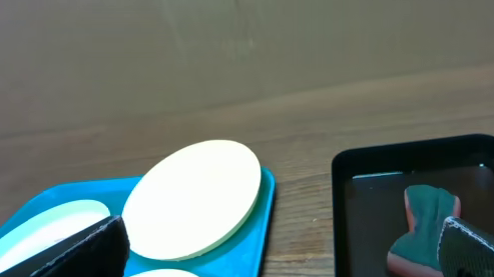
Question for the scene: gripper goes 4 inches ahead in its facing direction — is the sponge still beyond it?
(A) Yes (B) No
A
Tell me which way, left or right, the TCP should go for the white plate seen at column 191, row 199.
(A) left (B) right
A
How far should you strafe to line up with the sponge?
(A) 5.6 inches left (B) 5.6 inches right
B
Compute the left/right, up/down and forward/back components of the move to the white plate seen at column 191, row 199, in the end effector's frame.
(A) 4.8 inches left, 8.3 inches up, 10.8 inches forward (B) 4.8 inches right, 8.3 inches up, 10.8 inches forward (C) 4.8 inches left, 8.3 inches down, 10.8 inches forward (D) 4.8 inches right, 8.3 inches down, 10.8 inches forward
C
